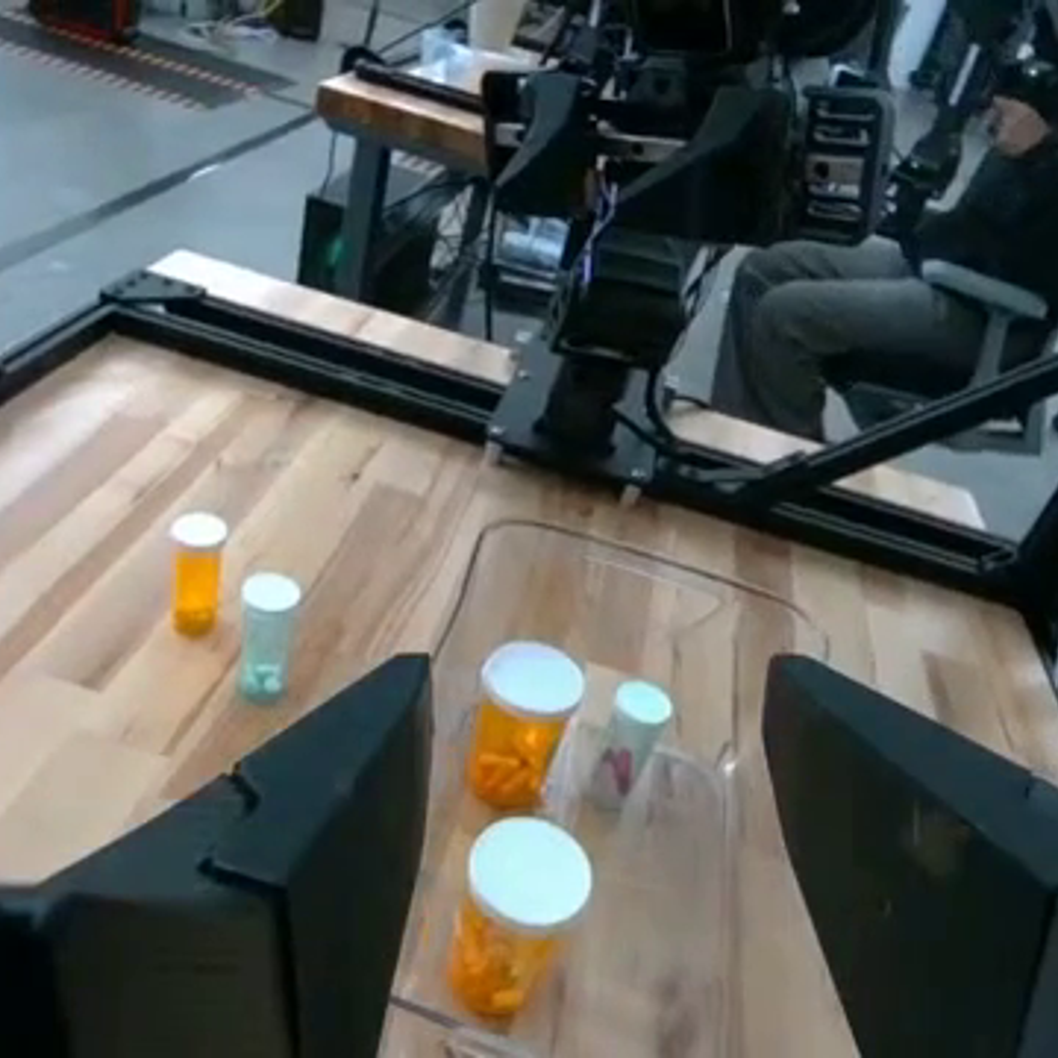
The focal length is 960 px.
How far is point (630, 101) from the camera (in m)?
0.389
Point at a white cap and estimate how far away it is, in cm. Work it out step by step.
Location: (533, 877)
Edge pixels: (468, 875), (592, 875)
Apparent size = 592 − 468 = 124 px
Real size ≈ 4.4 cm
Distance from the camera = focal length × real size ÷ apparent size = 960 × 4.4 ÷ 124 = 34.1 cm
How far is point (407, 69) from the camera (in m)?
1.785
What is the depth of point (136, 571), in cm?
52.0
